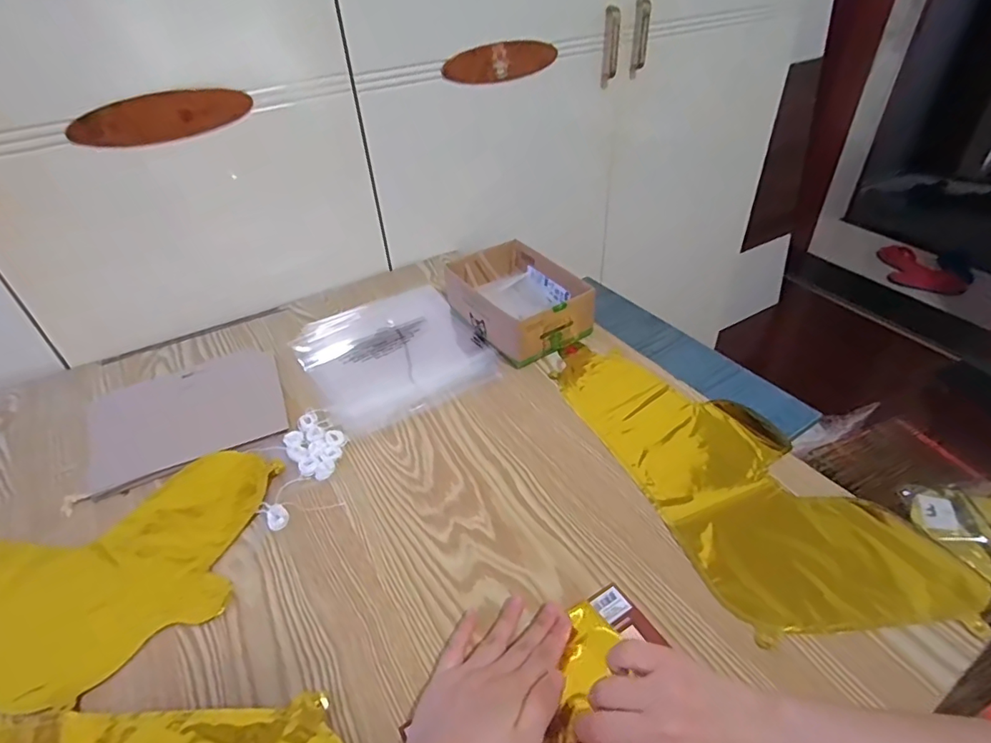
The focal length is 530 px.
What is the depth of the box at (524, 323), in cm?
69.9
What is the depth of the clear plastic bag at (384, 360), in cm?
68.6
